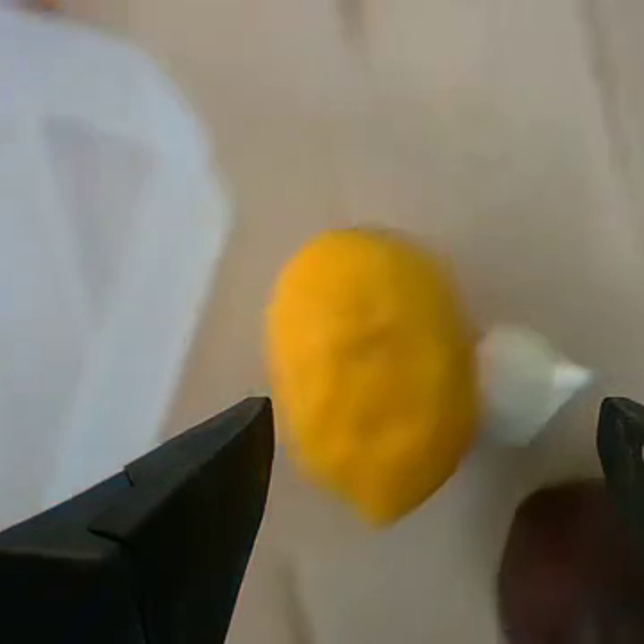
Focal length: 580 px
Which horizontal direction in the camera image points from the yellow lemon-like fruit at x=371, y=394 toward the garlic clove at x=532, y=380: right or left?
right
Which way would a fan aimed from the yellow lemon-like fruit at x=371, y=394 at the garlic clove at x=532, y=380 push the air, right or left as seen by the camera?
right
